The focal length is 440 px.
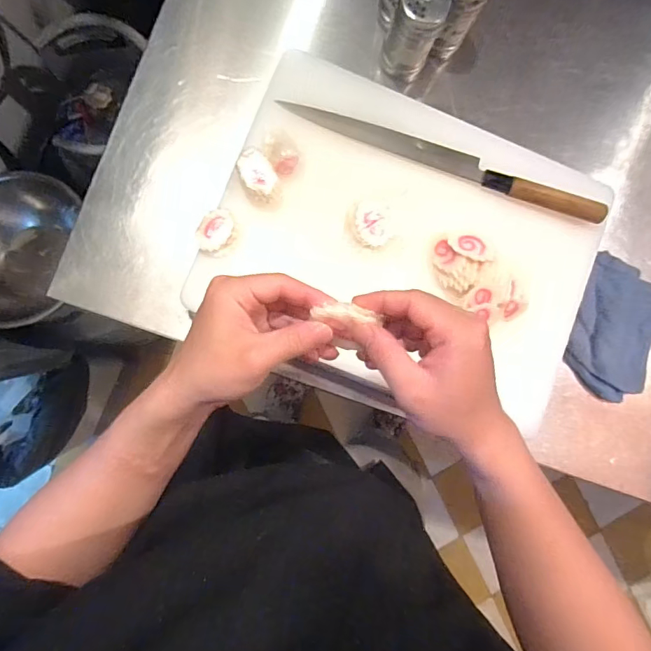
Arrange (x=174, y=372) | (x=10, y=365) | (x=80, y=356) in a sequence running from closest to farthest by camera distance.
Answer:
(x=174, y=372), (x=10, y=365), (x=80, y=356)

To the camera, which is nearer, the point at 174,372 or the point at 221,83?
the point at 174,372

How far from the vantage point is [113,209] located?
473 millimetres

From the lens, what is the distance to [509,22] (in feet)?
1.745

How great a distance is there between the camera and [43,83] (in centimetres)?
93.6

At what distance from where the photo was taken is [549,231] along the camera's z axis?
1.539ft

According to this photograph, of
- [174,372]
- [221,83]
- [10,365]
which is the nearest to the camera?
[174,372]

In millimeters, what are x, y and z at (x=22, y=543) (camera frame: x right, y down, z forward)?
(-210, 151, 300)

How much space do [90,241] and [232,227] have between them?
0.542ft

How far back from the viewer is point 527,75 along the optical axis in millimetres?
541

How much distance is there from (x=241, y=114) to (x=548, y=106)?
376 millimetres

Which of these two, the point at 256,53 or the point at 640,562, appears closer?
the point at 256,53

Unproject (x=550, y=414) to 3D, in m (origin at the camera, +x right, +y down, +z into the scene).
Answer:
(0.259, 0.103, 0.509)

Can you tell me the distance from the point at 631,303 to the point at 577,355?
8.3 centimetres

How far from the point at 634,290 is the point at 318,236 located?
0.369m

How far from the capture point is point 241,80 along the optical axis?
1.655 feet

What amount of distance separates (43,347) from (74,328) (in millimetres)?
81

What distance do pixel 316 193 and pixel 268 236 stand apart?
0.214ft

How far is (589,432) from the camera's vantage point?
20.37 inches

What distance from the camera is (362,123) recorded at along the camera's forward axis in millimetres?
462

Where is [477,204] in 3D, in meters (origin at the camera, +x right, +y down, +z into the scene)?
(0.159, -0.127, 0.463)

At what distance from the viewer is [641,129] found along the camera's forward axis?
549mm
